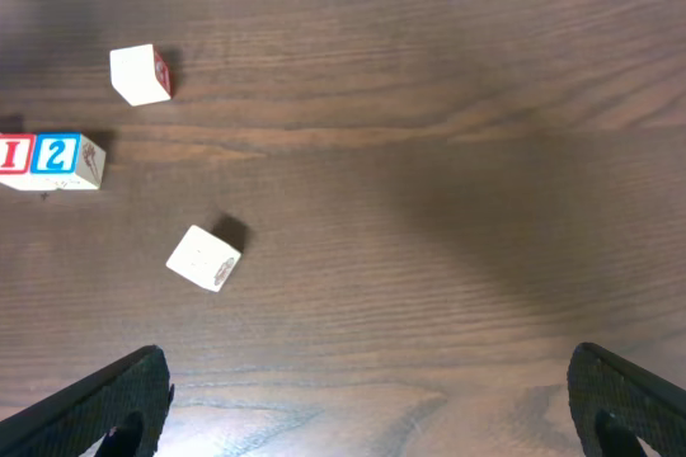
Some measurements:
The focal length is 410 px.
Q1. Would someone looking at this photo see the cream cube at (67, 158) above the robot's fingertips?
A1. Yes.

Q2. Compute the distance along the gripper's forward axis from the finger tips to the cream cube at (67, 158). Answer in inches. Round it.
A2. Approximately 8 in.

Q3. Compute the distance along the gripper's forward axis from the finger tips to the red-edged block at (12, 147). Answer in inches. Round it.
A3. Approximately 8 in.

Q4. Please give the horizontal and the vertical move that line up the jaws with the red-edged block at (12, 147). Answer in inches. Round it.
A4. The move is 9 in to the left and 0 in up.

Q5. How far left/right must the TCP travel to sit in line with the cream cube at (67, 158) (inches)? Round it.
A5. 8 in to the left, roughly.

